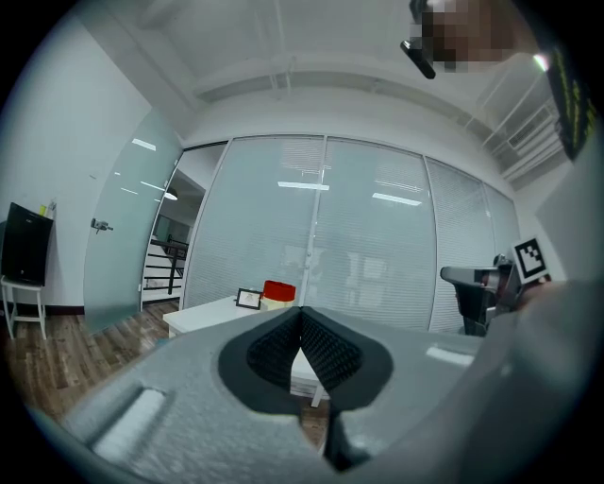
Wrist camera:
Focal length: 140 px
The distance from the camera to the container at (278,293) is 702 mm.
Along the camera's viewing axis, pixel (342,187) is 1137 mm out.
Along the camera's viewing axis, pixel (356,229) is 1063 mm out.
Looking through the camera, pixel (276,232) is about 1122 mm away.
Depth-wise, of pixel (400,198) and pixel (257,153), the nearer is pixel (400,198).
